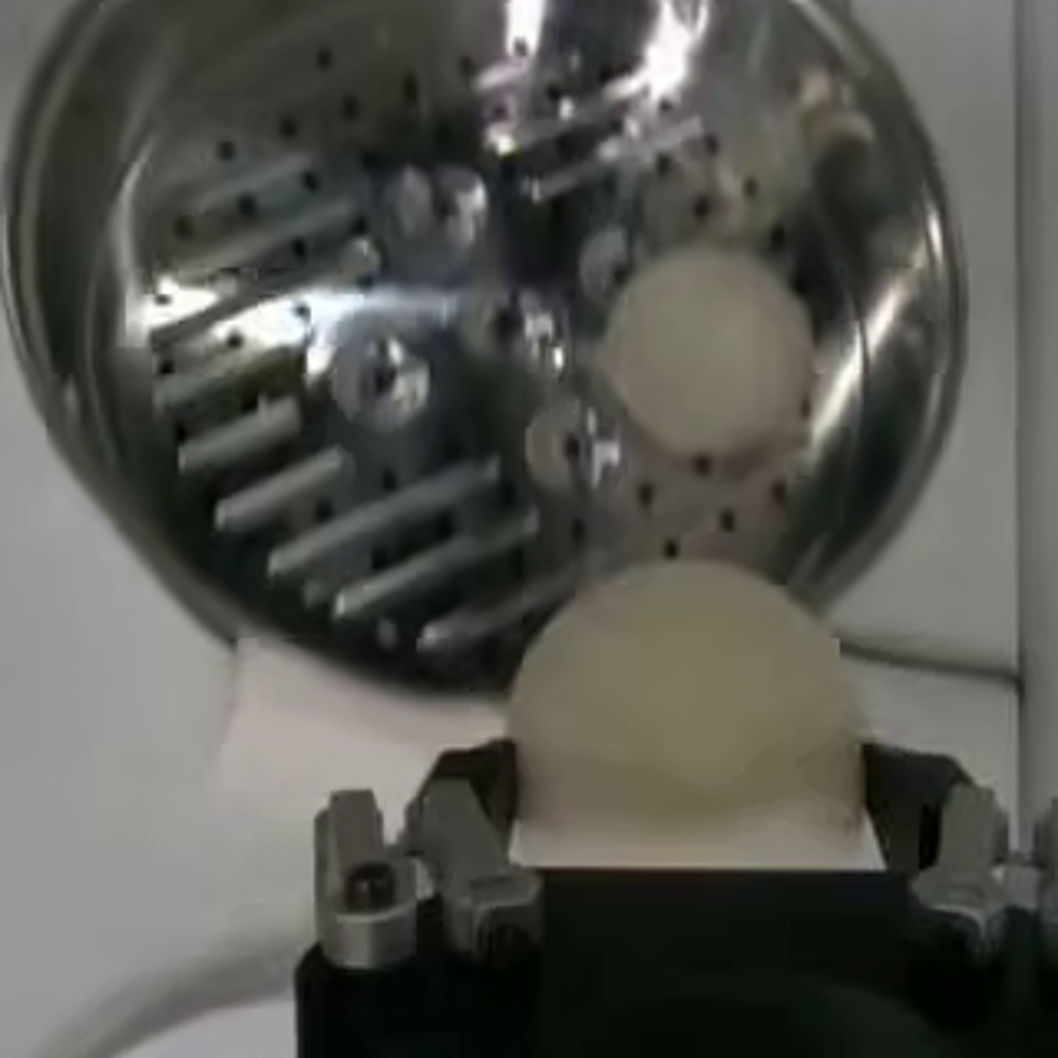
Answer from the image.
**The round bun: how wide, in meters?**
0.070 metres

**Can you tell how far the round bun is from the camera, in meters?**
0.368 metres

